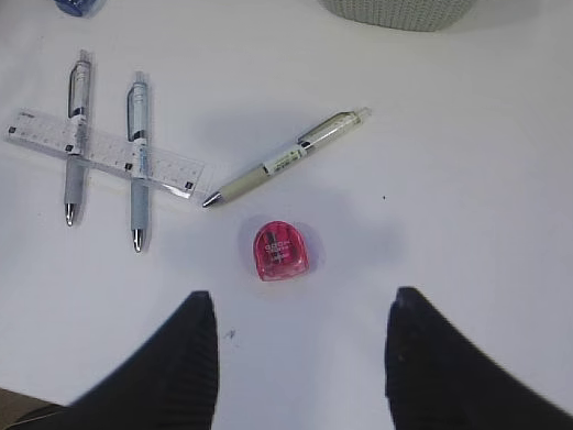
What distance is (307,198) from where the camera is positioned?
409mm

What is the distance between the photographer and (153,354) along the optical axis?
8.9 centimetres

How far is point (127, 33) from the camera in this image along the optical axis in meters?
0.46

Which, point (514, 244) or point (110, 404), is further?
point (514, 244)

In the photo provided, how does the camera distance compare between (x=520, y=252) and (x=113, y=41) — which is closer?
(x=520, y=252)

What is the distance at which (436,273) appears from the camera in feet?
1.27

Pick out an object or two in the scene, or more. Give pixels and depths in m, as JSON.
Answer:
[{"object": "pink sharpener", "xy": [279, 251], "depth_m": 0.380}]

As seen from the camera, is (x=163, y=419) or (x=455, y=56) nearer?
(x=163, y=419)

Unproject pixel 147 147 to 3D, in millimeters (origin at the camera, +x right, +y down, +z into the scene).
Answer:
(-109, -53, 426)

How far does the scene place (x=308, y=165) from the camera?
0.42 m

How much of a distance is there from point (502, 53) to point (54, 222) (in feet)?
1.23

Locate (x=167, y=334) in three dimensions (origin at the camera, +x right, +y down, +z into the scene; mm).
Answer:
(-20, 21, 95)

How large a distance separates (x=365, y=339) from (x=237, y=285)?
99 millimetres

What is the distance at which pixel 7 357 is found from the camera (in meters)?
0.39

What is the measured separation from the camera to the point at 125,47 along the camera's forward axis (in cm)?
45.6

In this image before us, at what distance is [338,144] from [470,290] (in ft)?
0.48

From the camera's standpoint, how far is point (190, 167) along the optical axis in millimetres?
420
